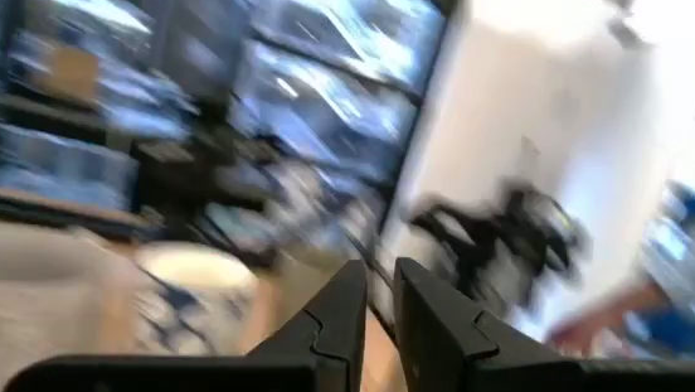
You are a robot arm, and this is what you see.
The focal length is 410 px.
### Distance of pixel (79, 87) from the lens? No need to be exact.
113 cm

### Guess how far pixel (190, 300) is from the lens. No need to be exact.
28 cm

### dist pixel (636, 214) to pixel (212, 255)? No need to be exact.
335 cm

